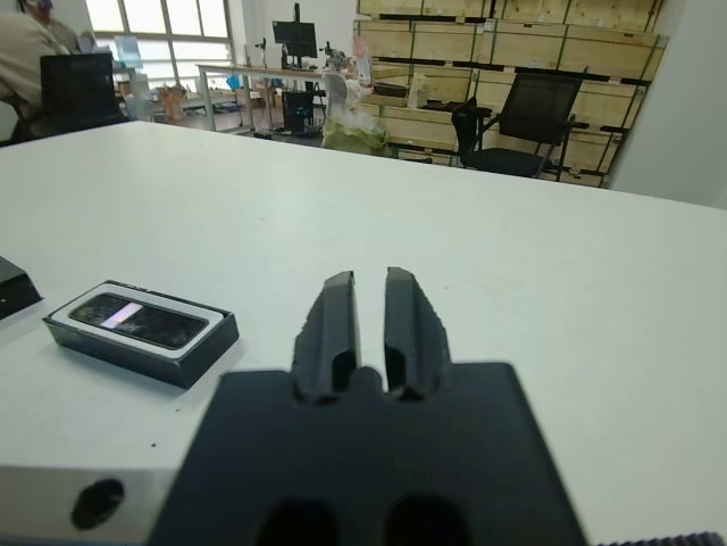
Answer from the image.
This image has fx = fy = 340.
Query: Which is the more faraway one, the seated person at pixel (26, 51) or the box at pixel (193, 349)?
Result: seated person
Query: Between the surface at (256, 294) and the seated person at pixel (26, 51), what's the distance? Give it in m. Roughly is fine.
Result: 2.41
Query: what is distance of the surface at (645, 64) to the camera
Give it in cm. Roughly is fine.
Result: 190
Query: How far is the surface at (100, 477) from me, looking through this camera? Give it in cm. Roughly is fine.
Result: 15
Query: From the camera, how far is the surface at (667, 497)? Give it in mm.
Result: 155
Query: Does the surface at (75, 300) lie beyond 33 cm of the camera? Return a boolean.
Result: false
